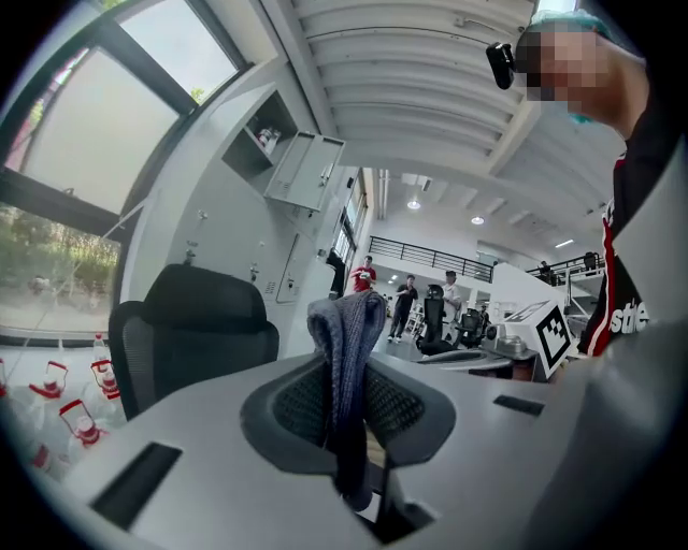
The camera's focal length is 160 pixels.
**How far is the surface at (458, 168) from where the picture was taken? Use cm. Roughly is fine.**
around 143 centimeters

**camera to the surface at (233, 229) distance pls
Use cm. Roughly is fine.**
around 53 centimeters

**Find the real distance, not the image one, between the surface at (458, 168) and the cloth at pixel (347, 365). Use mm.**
around 2232 millimeters

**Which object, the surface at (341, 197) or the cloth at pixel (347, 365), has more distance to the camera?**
the surface at (341, 197)

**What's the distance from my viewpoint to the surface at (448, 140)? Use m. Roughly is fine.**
around 1.36 meters

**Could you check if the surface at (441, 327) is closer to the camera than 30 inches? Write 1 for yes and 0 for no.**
0

